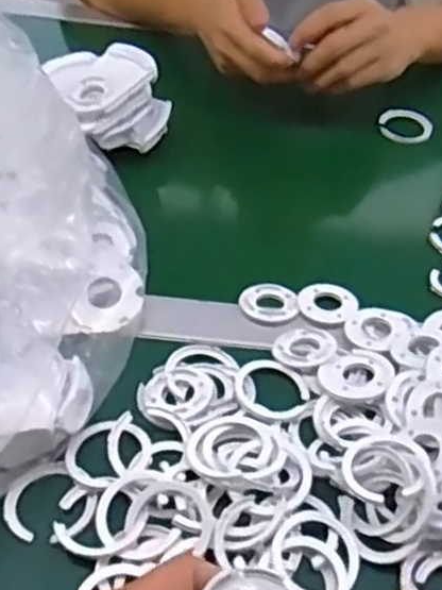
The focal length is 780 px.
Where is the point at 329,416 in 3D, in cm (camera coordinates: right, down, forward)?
(7.0, 7.8, 49.8)

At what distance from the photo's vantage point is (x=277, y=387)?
518 mm

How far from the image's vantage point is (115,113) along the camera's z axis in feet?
2.176

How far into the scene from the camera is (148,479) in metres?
0.460

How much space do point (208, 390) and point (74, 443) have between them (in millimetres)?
90

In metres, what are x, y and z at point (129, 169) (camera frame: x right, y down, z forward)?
(-0.082, -0.113, 0.716)

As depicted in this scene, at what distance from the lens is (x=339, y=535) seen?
1.466 ft

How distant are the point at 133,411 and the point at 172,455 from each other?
4.2 cm

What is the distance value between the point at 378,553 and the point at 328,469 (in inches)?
2.20

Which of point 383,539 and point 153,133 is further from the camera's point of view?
point 153,133

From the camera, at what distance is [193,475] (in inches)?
18.52

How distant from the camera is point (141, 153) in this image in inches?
28.01

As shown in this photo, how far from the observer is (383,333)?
55.5 centimetres

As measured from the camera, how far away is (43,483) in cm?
47.2

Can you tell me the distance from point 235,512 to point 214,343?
13.5cm

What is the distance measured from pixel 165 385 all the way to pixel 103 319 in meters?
0.064

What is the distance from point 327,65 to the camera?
697mm

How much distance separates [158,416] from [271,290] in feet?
0.476

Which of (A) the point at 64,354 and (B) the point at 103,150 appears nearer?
(A) the point at 64,354

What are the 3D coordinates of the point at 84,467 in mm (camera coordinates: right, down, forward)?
(-82, 104, 481)

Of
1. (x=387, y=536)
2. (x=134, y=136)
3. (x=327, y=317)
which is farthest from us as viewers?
(x=134, y=136)

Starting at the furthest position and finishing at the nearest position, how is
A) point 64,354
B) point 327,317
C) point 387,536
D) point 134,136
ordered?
1. point 134,136
2. point 327,317
3. point 64,354
4. point 387,536

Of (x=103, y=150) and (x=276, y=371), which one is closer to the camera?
(x=276, y=371)
